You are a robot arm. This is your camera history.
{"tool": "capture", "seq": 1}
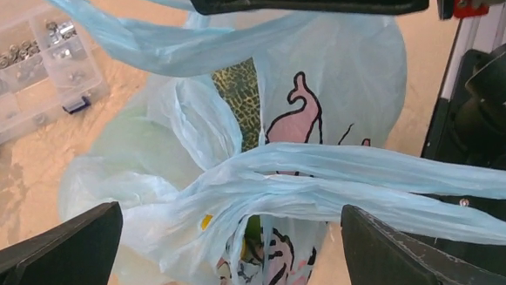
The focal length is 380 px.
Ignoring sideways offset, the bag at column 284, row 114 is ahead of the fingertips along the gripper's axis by 8.0 cm.
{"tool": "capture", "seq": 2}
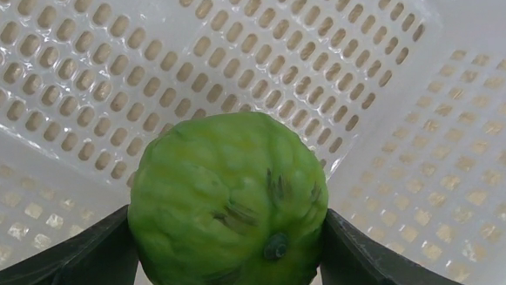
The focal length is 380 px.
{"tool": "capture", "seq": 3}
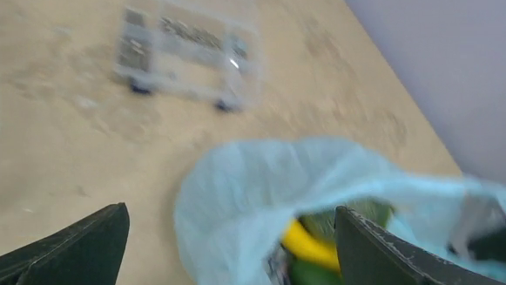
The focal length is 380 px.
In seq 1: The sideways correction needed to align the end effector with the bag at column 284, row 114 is 2.8 cm to the right.
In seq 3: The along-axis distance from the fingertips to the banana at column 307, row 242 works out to 15.2 cm.
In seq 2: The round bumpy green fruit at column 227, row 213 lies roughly 4.5 cm from the fingertips.
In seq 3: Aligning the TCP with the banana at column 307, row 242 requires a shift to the right.
